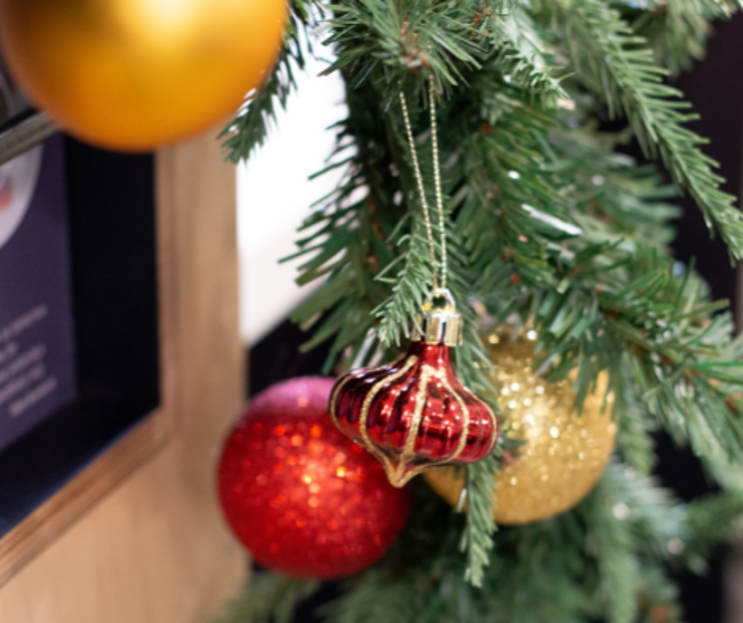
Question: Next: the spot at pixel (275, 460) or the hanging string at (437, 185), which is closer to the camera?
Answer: hanging string at (437, 185)

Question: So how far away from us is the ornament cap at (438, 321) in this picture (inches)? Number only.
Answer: 14.0

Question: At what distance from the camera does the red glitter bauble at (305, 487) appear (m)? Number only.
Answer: 0.436

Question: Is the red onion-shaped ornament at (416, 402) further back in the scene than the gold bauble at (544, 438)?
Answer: no

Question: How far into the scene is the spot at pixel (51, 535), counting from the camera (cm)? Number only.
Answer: 45.6

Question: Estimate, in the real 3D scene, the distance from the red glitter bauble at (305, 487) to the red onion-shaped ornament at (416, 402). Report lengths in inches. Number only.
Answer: 4.1

